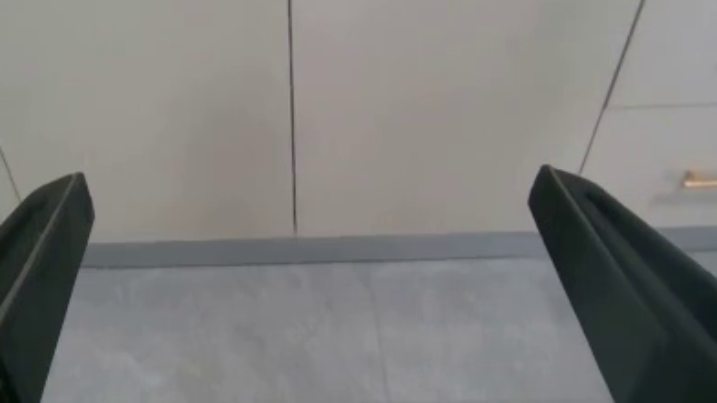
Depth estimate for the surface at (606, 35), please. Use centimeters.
approximately 77.5 cm

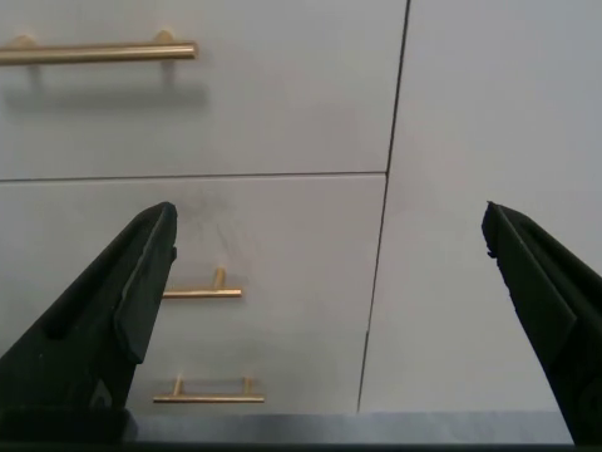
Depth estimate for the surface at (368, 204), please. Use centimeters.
approximately 35.9 cm

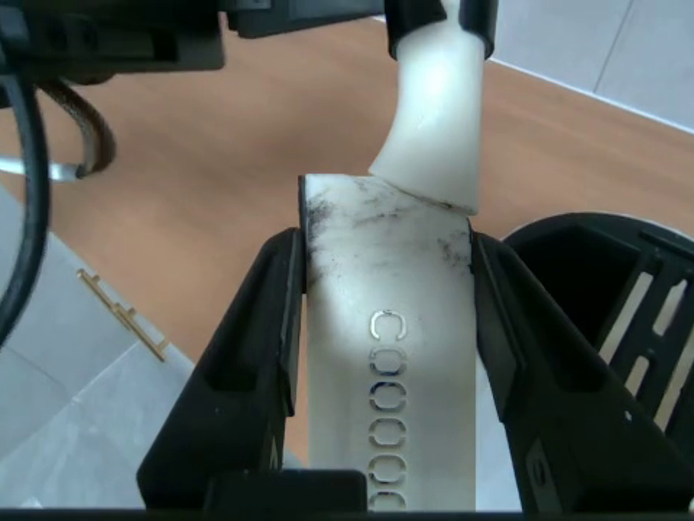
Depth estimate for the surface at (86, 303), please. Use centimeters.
approximately 110.1 cm

